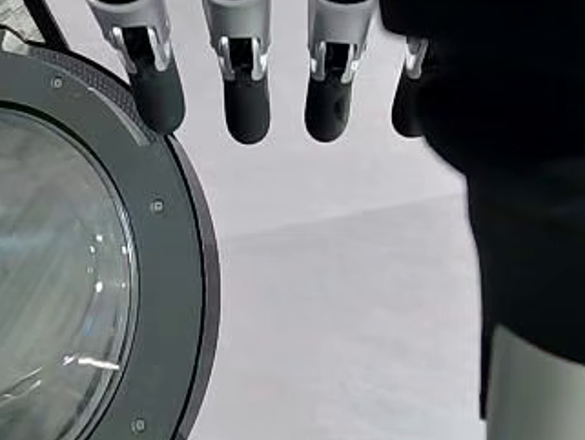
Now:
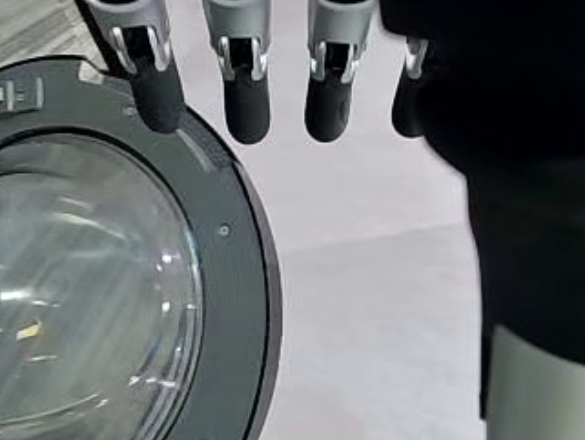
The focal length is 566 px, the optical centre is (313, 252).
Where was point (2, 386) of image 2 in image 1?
out of view
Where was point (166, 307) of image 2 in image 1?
[100, 287]
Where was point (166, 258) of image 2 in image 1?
[99, 237]
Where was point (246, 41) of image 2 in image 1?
on the gripper
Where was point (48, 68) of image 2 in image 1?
out of view
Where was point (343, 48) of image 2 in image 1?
on the gripper
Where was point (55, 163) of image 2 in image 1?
out of view
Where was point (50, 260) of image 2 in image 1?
out of view
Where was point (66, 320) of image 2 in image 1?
out of view
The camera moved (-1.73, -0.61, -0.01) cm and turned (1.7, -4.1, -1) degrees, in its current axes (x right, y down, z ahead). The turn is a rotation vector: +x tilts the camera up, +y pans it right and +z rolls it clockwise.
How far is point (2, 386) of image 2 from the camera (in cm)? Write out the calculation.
Match in image 1: out of view, so can't triangulate
Depth by eye ≈ 44.6 cm
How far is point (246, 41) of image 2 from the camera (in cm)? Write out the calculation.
Match in image 1: it moves with the camera, so can't triangulate
Depth by eye ≈ 15.9 cm
